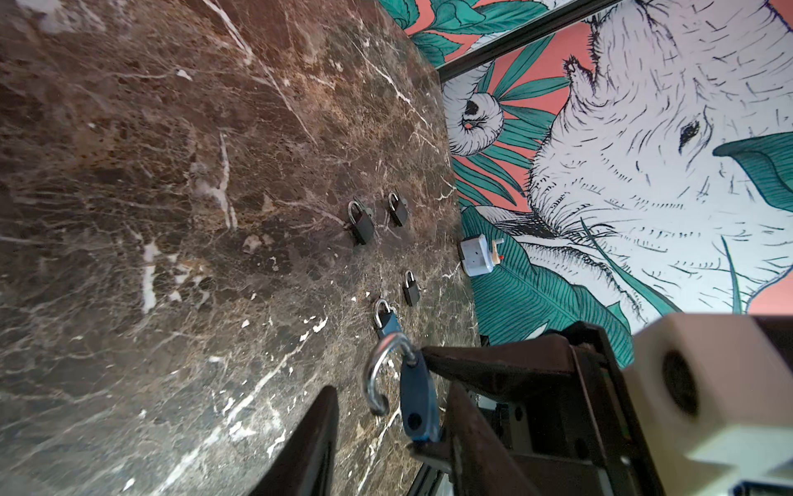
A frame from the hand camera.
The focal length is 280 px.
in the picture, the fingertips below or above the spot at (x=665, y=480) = above
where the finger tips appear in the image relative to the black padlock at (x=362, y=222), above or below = below
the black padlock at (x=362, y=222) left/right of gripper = left
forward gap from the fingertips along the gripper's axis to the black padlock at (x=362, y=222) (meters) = 0.254
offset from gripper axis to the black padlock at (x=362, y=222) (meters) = 0.029 to the left, 0.049 down
